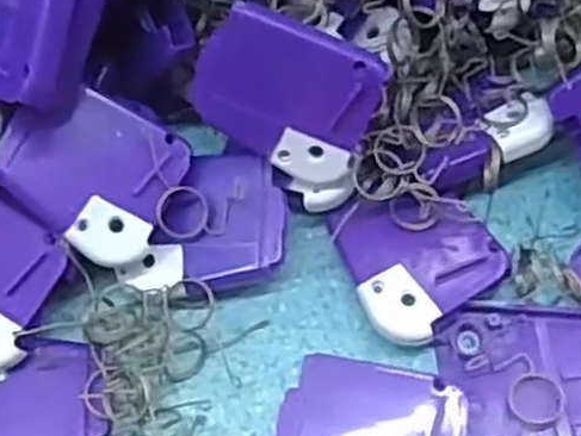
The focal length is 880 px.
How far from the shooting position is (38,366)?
1.033 feet

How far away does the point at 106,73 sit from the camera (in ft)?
1.074

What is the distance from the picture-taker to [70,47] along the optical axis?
0.281 m

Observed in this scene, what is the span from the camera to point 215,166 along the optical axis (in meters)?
0.322

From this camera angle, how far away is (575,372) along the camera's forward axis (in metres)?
0.310

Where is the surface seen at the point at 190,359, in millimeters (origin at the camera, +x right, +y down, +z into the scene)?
(-36, 50, 322)

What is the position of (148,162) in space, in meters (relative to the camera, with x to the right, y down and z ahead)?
(-0.050, -0.020, 0.311)

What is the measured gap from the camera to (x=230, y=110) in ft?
1.003

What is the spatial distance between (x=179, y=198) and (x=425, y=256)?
91 millimetres

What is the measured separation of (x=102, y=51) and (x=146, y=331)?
0.105m

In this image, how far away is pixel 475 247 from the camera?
0.319m

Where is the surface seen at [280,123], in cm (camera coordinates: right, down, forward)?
(-0.3, -3.3, 30.6)

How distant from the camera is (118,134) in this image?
1.016 ft

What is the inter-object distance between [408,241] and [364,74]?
0.066m

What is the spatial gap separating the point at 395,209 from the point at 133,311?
3.95 inches

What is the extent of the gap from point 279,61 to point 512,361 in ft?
0.430

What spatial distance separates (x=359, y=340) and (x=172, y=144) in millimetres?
97

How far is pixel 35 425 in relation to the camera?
0.304 metres
